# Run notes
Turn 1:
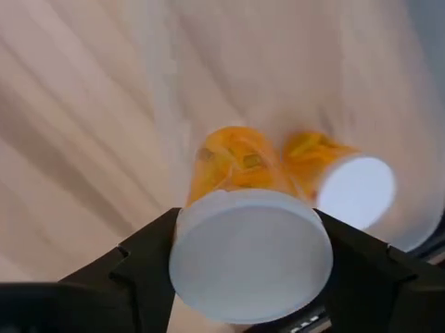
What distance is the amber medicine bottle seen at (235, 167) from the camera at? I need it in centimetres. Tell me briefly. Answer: Somewhere near 10.1 cm.
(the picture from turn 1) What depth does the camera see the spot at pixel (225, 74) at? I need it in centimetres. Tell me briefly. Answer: Estimated at 20.1 cm.
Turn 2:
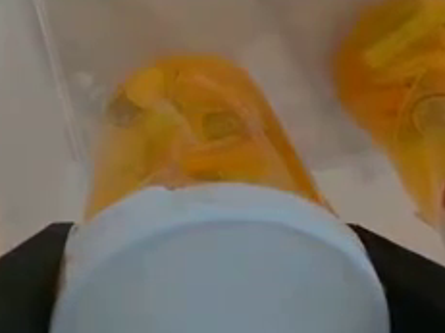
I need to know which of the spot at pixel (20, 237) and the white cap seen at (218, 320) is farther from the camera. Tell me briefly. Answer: I think the spot at pixel (20, 237).
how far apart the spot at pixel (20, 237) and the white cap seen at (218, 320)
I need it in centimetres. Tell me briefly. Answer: Looks like 11.0 cm.
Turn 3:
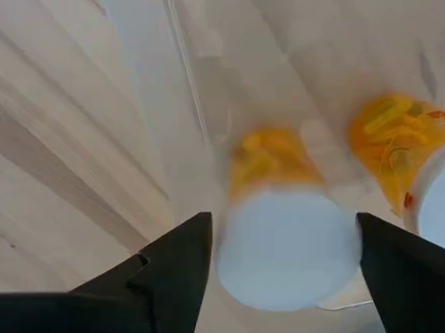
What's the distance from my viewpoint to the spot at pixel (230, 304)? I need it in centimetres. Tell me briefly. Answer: Around 20.4 cm.
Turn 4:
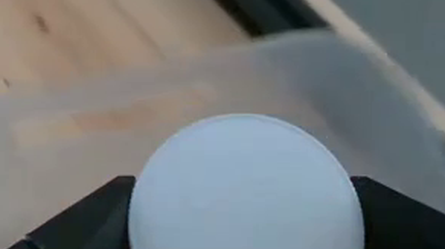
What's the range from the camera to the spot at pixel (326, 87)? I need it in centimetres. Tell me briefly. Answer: The depth is 12.1 cm.
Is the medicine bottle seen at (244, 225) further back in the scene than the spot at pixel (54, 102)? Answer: no
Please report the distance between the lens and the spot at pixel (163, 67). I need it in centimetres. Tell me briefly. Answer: That's 20.1 cm.
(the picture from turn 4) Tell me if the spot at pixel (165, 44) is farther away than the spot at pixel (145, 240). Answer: yes
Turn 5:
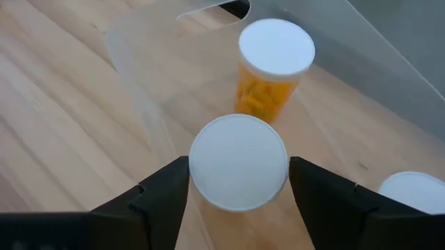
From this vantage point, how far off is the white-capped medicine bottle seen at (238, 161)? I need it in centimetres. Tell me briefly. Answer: Somewhere near 10.1 cm.
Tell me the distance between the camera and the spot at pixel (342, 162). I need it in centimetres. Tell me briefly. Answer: The camera is 17.7 cm from the spot at pixel (342, 162).
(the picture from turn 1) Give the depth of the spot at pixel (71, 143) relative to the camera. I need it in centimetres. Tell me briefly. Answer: Estimated at 20.4 cm.
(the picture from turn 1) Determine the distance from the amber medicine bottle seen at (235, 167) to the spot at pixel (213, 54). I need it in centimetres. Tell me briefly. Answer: ~12.0 cm
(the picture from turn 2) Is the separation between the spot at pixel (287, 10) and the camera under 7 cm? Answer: no
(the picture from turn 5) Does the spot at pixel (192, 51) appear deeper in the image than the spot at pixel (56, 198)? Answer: yes
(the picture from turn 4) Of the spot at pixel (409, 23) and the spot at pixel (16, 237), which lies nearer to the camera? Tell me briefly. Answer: The spot at pixel (16, 237).
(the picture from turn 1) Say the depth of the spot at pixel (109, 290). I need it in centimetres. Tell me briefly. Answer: Somewhere near 5.0 cm.
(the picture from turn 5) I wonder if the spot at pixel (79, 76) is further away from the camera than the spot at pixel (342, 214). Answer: yes
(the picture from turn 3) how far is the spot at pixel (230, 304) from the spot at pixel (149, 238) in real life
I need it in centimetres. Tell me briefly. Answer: ~6.8 cm
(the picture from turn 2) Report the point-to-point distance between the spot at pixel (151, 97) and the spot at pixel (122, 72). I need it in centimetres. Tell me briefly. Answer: That's roughly 3.0 cm.
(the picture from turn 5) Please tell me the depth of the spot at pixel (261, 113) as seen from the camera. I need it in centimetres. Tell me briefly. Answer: It's 16.3 cm away.
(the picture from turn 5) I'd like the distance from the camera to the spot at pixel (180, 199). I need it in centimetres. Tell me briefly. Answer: The camera is 8.8 cm from the spot at pixel (180, 199).
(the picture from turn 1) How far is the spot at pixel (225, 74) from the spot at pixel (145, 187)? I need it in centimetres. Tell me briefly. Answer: Around 10.0 cm.
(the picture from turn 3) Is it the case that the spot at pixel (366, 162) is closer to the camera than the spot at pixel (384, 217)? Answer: yes
